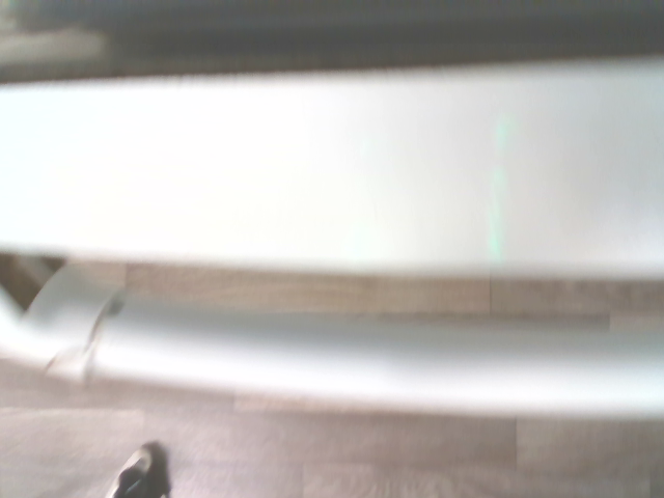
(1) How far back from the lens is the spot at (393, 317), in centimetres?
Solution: 84.8 centimetres
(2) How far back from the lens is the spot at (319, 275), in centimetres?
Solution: 86.1 centimetres
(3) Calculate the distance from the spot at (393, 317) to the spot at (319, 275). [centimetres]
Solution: 11.7 centimetres
